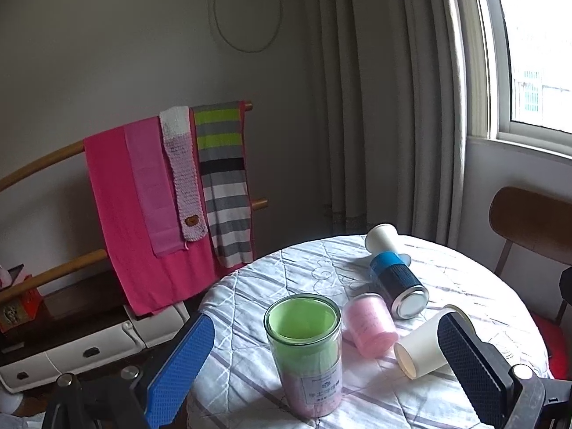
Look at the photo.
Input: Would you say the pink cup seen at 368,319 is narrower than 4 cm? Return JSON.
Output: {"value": false}
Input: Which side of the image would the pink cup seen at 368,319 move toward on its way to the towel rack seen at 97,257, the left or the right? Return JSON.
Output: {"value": "left"}
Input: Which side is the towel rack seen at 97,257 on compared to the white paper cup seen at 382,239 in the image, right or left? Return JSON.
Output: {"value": "left"}
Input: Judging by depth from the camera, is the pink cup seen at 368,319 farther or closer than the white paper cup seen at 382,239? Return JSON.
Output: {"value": "closer"}
